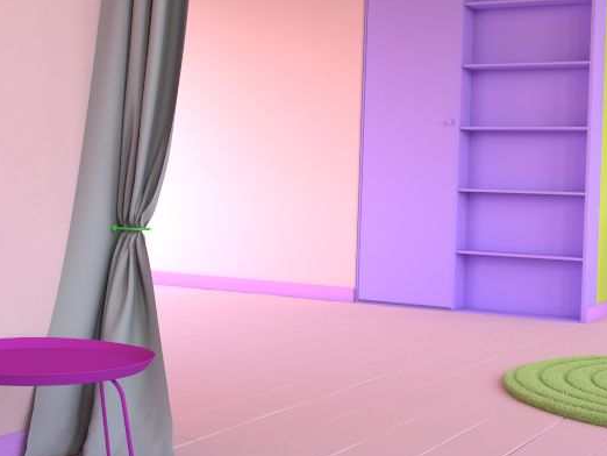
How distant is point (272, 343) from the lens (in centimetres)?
601

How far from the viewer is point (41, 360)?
111 inches

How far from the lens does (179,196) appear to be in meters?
9.11

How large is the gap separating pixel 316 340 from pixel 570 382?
1.82 m

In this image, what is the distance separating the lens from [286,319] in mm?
7089

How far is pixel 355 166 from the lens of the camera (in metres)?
8.23

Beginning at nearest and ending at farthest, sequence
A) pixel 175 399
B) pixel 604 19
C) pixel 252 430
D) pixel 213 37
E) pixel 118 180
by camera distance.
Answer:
pixel 118 180, pixel 252 430, pixel 175 399, pixel 604 19, pixel 213 37

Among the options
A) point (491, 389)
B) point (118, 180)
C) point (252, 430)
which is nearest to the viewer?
point (118, 180)

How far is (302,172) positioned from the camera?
27.8ft

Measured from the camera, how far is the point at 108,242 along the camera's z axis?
3.57m

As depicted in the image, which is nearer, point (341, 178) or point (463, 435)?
point (463, 435)

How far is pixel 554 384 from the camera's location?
470 centimetres

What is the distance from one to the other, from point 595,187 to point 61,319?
5.02 meters

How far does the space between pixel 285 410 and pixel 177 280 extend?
4960 mm

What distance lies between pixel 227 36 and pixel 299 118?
3.35 ft

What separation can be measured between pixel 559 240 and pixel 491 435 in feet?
13.1

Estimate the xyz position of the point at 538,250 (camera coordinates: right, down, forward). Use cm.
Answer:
(177, 17, 774)

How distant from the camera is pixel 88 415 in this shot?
3.52 m

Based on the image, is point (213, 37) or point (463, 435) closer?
point (463, 435)

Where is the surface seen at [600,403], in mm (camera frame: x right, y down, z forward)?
(1250, 735, 4330)

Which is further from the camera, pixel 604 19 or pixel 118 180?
pixel 604 19

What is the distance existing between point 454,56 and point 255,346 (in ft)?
10.0

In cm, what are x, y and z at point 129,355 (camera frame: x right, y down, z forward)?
(-49, 36, 294)
